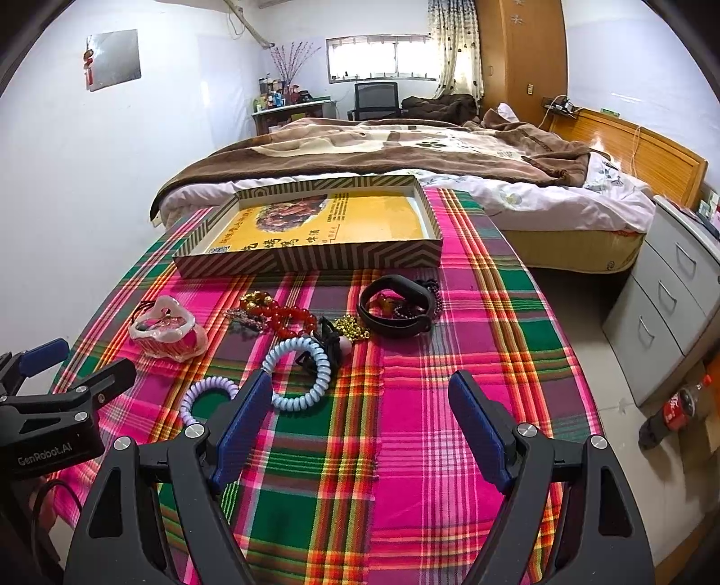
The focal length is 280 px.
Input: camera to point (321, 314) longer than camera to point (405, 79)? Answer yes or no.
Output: No.
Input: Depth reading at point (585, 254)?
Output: Approx. 654 mm.
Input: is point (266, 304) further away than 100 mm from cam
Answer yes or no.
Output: Yes.
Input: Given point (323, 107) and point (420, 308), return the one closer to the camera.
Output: Point (420, 308).
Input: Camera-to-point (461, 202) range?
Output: Approx. 423 mm.
